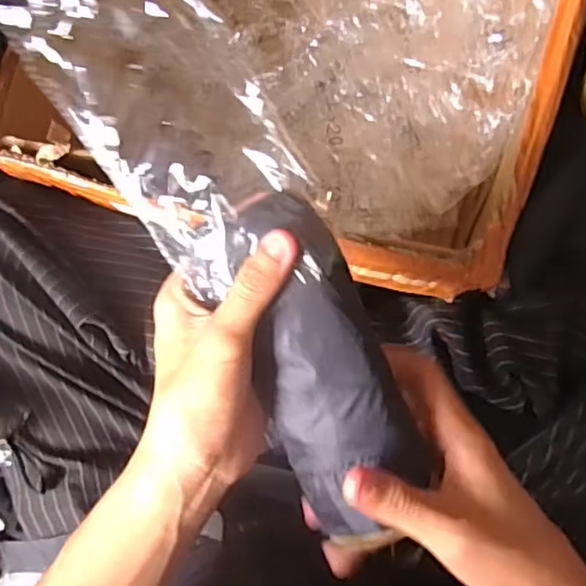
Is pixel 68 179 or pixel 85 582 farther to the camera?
pixel 68 179

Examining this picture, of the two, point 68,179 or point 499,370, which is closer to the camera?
point 68,179

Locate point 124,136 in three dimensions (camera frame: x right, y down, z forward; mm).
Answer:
(-82, -76, 306)

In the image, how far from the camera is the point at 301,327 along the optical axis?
0.992 feet

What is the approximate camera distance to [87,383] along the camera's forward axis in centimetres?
47.4

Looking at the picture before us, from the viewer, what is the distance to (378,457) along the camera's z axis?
0.309 m

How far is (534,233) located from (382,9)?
0.241 m

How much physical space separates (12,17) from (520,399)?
42.2 centimetres

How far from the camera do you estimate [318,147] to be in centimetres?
58.6

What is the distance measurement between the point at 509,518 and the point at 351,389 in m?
0.086

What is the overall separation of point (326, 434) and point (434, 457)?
0.055m

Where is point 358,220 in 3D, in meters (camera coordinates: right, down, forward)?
(0.057, -0.065, 0.586)

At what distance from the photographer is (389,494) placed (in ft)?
0.957

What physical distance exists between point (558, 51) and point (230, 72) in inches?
9.41

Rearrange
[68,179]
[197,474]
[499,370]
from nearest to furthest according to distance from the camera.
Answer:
[197,474] → [68,179] → [499,370]

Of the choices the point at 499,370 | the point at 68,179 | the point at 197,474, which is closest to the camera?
the point at 197,474

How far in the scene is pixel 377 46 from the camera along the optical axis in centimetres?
59.2

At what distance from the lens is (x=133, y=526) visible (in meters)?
0.302

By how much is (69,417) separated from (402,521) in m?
0.280

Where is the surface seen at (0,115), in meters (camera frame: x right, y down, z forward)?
(-0.210, -0.127, 0.439)

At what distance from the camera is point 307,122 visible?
59.1cm

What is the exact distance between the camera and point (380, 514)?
0.289m
